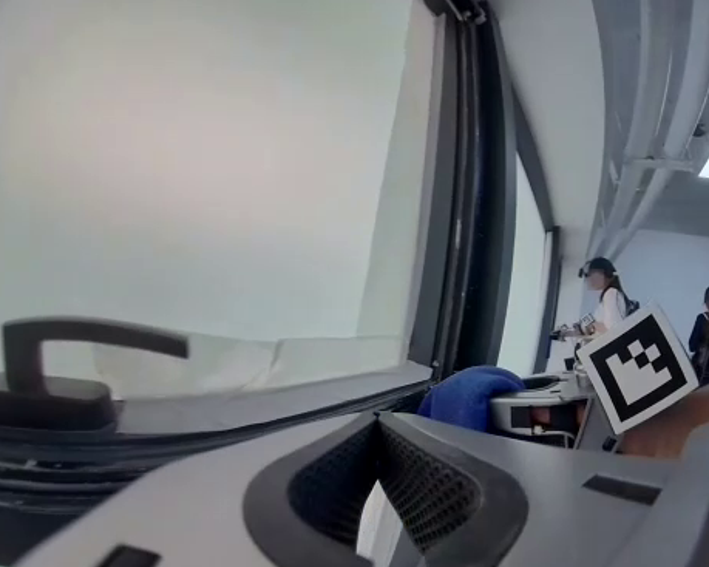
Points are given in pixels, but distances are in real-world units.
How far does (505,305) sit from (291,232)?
29.7 cm

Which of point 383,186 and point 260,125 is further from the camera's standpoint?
point 383,186

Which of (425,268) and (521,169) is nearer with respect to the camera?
(425,268)

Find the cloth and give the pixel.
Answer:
(468, 393)

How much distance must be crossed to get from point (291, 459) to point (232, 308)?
15.1 centimetres

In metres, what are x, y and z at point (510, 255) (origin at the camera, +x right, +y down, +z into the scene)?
(0.226, -0.043, 0.296)

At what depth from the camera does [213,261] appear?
17.2 cm

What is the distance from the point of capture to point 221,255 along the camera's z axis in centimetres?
17.6

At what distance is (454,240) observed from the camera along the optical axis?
293 mm

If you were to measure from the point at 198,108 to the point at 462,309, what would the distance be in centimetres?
34.5

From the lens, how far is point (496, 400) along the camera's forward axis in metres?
0.161

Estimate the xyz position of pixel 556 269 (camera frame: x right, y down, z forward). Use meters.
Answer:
(1.567, -0.130, 1.440)

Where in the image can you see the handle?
(27, 356)

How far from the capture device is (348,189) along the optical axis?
25.1 cm

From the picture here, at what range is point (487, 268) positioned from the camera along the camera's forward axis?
0.286m

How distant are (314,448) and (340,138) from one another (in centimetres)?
27.7

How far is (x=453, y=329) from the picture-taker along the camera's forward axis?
283 mm

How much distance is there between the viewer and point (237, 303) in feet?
0.610

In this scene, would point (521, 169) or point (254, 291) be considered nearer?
point (254, 291)
